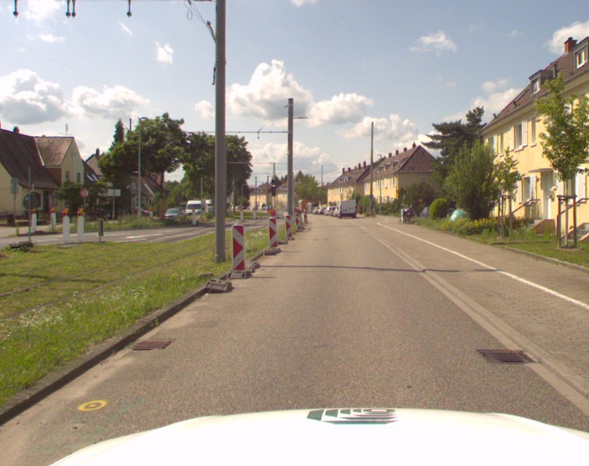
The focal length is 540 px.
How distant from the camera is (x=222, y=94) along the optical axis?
49.2 ft

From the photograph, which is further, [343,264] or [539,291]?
[343,264]

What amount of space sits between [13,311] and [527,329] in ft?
25.9

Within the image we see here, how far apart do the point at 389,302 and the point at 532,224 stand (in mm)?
18479

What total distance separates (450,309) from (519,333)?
170 cm

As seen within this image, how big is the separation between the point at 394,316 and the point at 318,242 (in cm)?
1496

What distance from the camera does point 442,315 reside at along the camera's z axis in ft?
23.8

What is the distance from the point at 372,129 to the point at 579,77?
46.8 metres

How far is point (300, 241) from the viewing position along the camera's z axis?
23.7m

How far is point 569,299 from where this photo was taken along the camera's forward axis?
8032 mm

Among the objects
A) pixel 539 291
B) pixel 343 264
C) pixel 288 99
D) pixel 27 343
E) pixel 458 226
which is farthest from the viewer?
pixel 288 99

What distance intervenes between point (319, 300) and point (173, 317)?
2256mm

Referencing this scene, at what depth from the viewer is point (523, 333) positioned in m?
6.09

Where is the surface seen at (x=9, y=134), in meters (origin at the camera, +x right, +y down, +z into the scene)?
(-29.79, -10.43, 59.68)

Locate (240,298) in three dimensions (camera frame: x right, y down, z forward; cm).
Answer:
(-85, 107, 919)

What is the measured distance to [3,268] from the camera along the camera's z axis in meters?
15.5

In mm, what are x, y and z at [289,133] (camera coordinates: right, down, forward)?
(-231, -7709, 42101)

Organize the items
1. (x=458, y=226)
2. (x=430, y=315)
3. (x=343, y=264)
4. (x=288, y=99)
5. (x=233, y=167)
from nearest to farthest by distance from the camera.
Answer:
(x=430, y=315) < (x=343, y=264) < (x=458, y=226) < (x=288, y=99) < (x=233, y=167)

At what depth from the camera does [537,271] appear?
11276 mm

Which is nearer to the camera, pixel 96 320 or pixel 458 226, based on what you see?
pixel 96 320

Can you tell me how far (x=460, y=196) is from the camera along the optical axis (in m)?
27.0

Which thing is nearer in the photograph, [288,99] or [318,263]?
[318,263]

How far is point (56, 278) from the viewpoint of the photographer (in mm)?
13534
